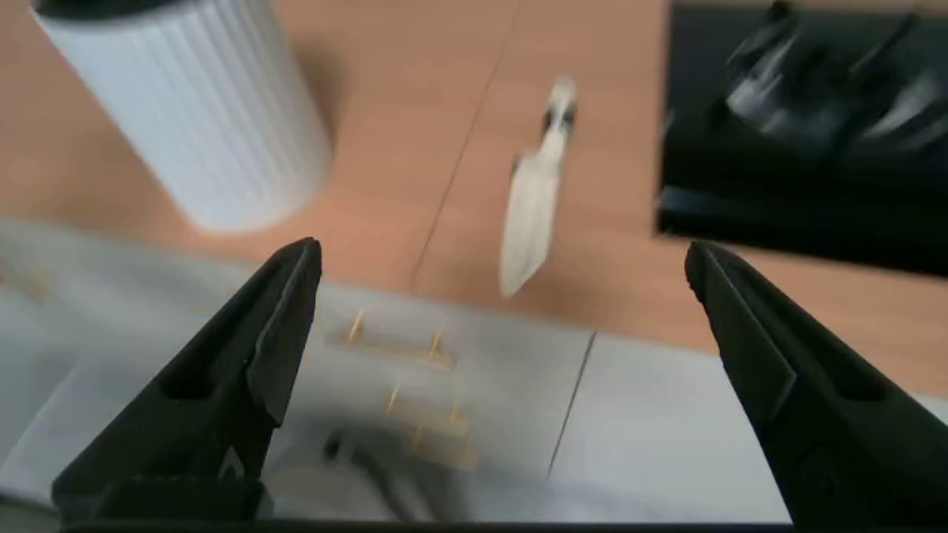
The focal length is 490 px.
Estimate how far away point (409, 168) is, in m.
0.492
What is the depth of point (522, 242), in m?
0.424
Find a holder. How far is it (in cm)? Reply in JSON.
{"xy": [194, 110], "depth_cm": 33.2}
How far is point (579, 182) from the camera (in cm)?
47.0
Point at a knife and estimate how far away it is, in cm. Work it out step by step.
Position in the image: (536, 200)
Opposite edges: (511, 183), (557, 191)
Size in the image = √((557 - 511)² + (191 - 183)²) = 47 px
True size ≈ 4.4 cm
Distance from the camera = focal length · true size / size in the image = 490 · 4.4 / 47 = 45.9 cm
